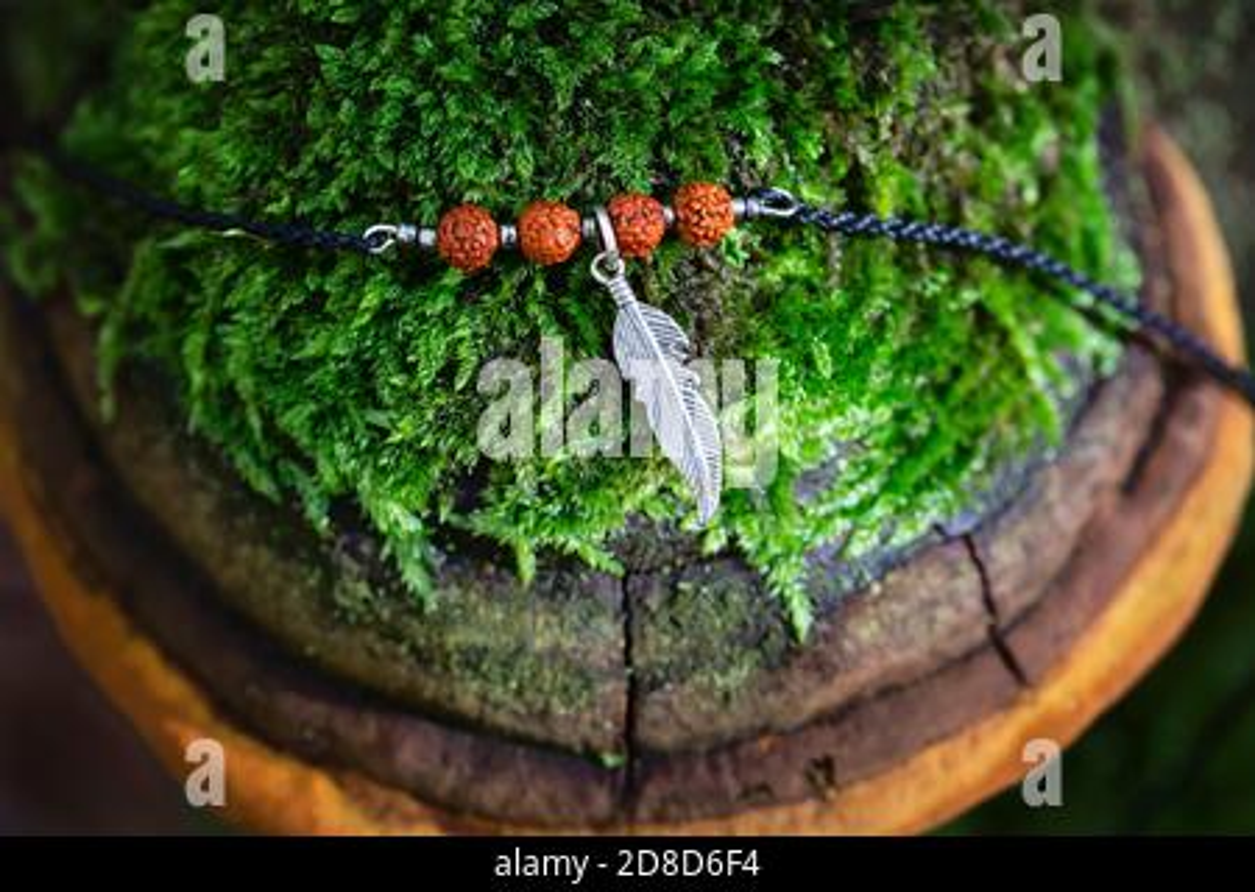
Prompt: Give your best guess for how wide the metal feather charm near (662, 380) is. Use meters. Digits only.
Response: 0.006

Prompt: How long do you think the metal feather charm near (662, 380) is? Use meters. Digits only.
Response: 0.034

